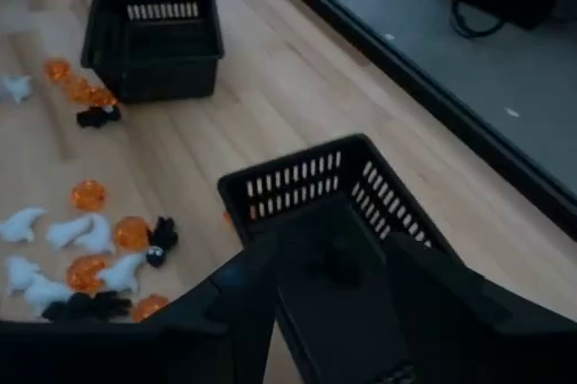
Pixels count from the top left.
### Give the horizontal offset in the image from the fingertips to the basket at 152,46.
0.164 m left

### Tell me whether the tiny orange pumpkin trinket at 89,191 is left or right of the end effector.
left

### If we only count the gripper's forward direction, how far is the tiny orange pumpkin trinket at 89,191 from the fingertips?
around 0.162 m

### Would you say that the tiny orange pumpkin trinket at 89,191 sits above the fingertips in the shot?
yes

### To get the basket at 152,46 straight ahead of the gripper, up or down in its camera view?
up

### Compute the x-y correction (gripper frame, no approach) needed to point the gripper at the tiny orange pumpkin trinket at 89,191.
0.171 m left, 0.048 m down

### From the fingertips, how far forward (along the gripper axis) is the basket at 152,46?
around 0.311 m

